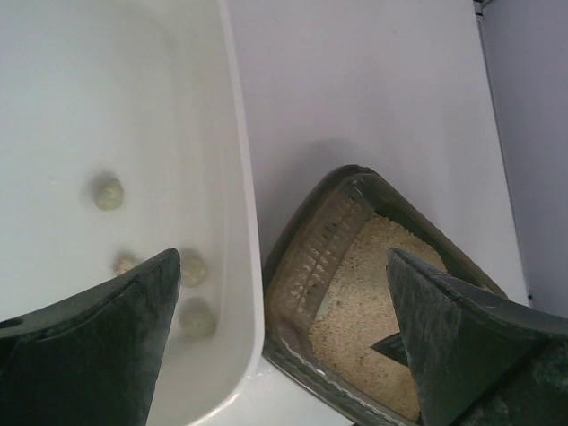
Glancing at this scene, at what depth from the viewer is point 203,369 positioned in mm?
367

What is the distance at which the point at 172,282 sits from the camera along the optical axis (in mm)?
139

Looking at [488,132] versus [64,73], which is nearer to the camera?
[64,73]

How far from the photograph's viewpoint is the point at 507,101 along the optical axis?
2.428ft

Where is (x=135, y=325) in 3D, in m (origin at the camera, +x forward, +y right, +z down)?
(0.105, -0.045, 0.034)

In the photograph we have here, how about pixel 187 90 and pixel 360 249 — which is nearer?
pixel 187 90

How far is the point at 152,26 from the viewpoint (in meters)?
0.39

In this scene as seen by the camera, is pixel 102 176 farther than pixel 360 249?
No

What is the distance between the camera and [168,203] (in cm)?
37.9

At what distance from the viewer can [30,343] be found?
0.204 ft

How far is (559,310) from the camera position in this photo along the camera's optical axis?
71.4 cm

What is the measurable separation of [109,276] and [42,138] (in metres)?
0.15

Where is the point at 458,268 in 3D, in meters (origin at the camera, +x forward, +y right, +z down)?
(0.476, 0.242, 0.077)

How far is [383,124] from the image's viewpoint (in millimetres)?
546

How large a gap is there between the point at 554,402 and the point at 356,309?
0.42 m

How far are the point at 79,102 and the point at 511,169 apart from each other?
0.81 metres

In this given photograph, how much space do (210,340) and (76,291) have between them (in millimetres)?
143
